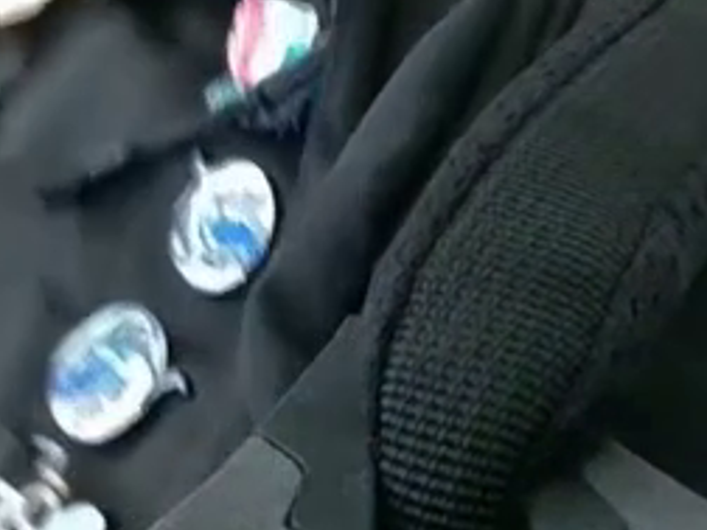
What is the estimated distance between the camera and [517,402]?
2.96 inches

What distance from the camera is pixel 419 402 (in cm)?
7.7

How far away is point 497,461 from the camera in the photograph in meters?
0.072

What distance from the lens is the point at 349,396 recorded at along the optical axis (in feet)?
0.266

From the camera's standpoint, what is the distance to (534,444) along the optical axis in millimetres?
73

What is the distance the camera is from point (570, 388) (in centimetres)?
7.7

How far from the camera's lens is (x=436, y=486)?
0.074 meters

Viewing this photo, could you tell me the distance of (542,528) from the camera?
64mm

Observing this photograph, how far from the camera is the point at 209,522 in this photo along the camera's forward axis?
0.197 ft
